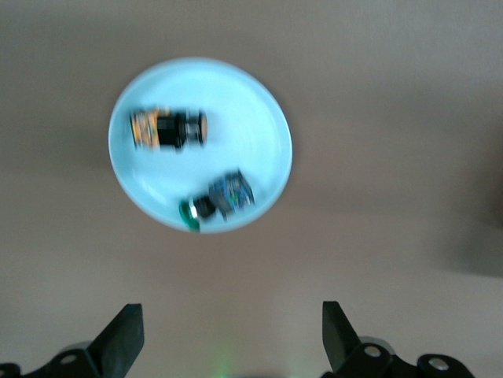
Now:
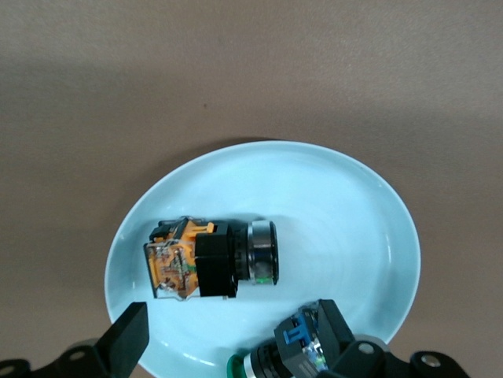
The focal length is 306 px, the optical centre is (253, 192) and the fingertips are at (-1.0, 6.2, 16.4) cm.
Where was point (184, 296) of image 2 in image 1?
[151, 149]
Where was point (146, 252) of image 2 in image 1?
[131, 120]
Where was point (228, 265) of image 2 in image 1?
[175, 132]
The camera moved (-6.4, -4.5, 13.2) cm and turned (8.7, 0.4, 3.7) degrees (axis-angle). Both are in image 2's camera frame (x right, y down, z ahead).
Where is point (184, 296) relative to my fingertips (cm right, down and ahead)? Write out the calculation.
Same point in image 1: (151, 149)
Lens distortion: small
Corrected for the turn = (151, 149) rotated by (-8.7, -0.4, -3.7) degrees = (148, 202)
Disparity in y = 202 - 296 = -94 px
Pixels from centre = 202 - 192 = 10 px
Depth = (focal length × move down - pixels from centre × move ahead) / disparity = (306 × (-4.5) - 10 × 13.2) / (-94) = (-1377 - 132) / (-94) = -1509 / (-94) = 16.1 cm
Right of the camera = (x - centre x) × depth / focal length = (184 - 253) × 16.1 / 306 = -3.6 cm
Down from the camera = (y - centre y) × depth / focal length = (296 - 192) × 16.1 / 306 = 5.5 cm
From the fingertips = (right, down, depth) - fingertips = (-3.6, 5.5, 16.1) - (-1.0, 6.2, 16.4) = (-2.6, -0.7, -0.3) cm
If I closed now, would that point be between the fingertips? maybe
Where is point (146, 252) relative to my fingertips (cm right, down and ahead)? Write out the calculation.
Same point in image 1: (131, 120)
Lens distortion: small
Corrected for the turn = (131, 120) rotated by (-8.7, -0.4, -3.7) degrees = (128, 175)
Disparity in y = 175 - 252 = -77 px
Pixels from centre = 175 - 192 = -17 px
Depth = (focal length × move down - pixels from centre × move ahead) / disparity = (306 × (-4.5) - (-17) × 13.2) / (-77) = (-1377 - (-224.4)) / (-77) = -1152.6 / (-77) = 15.0 cm
Right of the camera = (x - centre x) × depth / focal length = (146 - 253) × 15.0 / 306 = -5.2 cm
Down from the camera = (y - centre y) × depth / focal length = (252 - 192) × 15.0 / 306 = 2.9 cm
From the fingertips = (right, down, depth) - fingertips = (-5.2, 2.9, 15.0) - (-1.0, 6.2, 16.4) = (-4.2, -3.3, -1.4) cm
If I closed now, would that point be between the fingertips? no
